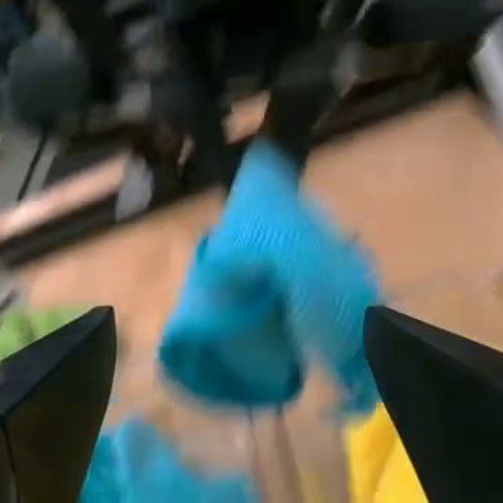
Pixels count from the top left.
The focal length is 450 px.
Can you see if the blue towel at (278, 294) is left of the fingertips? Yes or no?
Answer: no
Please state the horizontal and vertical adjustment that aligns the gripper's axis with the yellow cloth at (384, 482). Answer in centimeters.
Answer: Move the gripper 8.6 cm to the right and 13.5 cm down.
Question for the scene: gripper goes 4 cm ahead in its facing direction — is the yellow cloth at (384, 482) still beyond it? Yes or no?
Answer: yes
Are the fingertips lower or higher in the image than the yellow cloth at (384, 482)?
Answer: In the image, the fingertips appear higher than the yellow cloth at (384, 482).
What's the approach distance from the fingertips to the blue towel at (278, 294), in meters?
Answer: 0.033 m forward.
